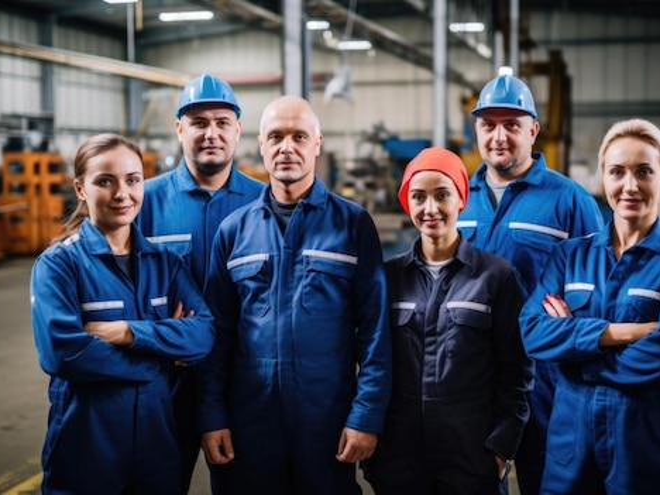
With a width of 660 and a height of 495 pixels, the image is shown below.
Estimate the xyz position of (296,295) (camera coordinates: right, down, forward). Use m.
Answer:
(-0.10, 0.15, 2.35)

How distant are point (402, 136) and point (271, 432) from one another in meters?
25.2

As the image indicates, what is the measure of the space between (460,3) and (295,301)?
16381 millimetres

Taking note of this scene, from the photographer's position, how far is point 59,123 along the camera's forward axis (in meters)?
23.9

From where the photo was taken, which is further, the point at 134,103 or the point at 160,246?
the point at 134,103

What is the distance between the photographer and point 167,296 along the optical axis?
93.1 inches

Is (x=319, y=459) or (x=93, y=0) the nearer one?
(x=319, y=459)

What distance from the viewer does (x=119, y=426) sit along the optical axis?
219cm

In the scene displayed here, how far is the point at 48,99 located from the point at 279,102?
22.4m

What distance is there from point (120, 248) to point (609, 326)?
1491mm

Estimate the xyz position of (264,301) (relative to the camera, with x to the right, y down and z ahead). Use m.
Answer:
(-0.21, 0.17, 2.37)

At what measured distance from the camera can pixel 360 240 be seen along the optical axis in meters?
2.40

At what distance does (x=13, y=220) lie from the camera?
555 inches

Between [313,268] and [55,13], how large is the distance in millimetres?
22606

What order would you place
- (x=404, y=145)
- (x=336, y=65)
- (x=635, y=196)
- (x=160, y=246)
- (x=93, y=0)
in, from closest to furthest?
1. (x=635, y=196)
2. (x=160, y=246)
3. (x=404, y=145)
4. (x=93, y=0)
5. (x=336, y=65)

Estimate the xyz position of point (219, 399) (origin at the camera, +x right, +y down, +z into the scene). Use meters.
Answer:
(-0.35, 0.48, 2.36)

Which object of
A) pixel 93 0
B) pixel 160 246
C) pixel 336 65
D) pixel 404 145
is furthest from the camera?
pixel 336 65

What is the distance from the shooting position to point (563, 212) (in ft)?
8.98

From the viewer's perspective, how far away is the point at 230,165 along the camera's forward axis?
287 centimetres

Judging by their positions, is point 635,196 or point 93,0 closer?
point 635,196

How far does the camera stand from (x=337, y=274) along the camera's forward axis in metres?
2.36

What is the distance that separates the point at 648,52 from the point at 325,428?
28.5 meters

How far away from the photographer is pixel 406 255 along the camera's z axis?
2.43 m
